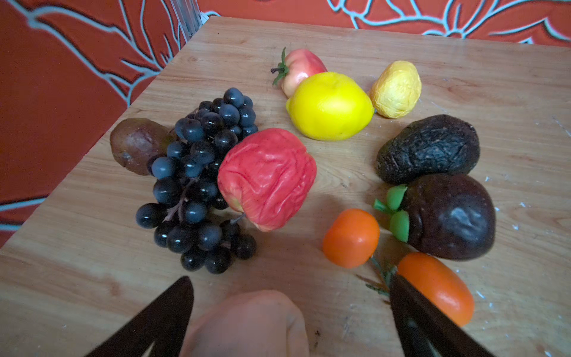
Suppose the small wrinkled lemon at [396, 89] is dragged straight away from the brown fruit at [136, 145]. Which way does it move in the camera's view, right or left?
right

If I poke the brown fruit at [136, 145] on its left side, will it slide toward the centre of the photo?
yes

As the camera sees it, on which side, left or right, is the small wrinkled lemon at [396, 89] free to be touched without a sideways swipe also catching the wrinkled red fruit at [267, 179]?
right

